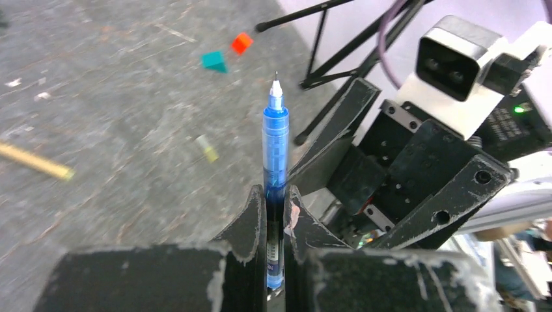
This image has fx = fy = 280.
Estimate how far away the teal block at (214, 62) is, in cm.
44.5
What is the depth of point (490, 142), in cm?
22.2
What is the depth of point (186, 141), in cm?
38.0
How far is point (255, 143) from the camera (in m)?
0.463
